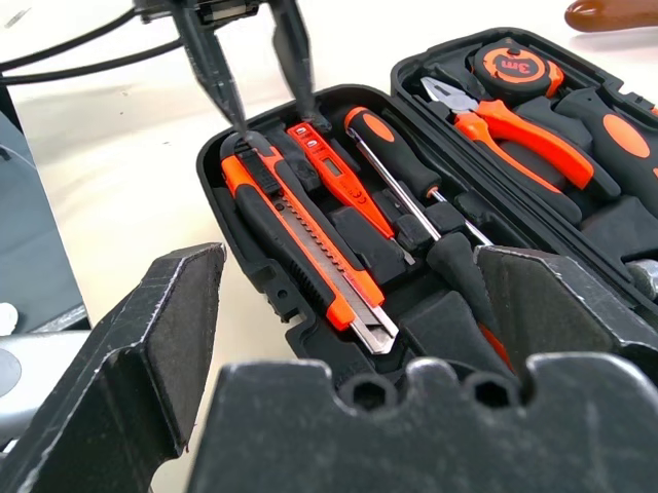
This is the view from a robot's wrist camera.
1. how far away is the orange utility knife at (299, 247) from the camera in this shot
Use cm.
21.2
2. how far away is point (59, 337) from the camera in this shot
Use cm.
38.8
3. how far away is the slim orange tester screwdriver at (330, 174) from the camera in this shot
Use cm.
24.8
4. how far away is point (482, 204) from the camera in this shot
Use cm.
23.5
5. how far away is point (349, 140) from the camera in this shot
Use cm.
27.7
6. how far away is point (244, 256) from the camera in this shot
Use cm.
21.5
